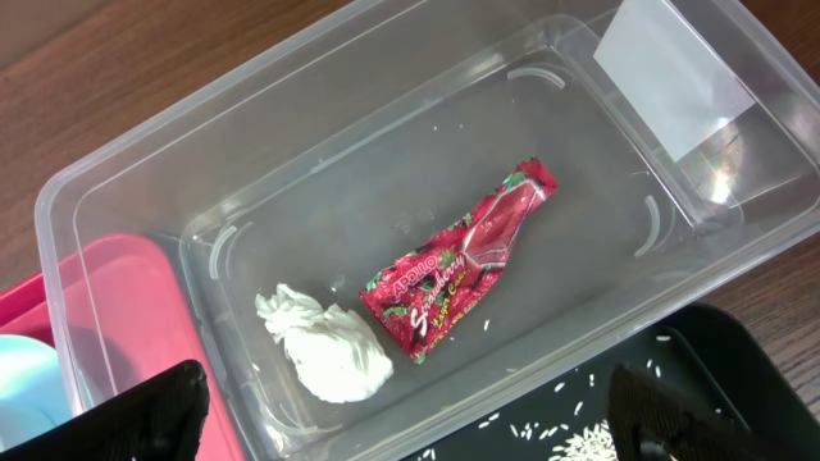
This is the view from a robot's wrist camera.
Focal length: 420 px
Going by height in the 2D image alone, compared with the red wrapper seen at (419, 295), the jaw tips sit lower.
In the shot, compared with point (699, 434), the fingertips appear higher.
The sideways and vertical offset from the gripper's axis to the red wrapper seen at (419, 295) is 1 cm to the right and 7 cm down.
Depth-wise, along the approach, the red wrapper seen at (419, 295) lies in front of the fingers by 14 cm.
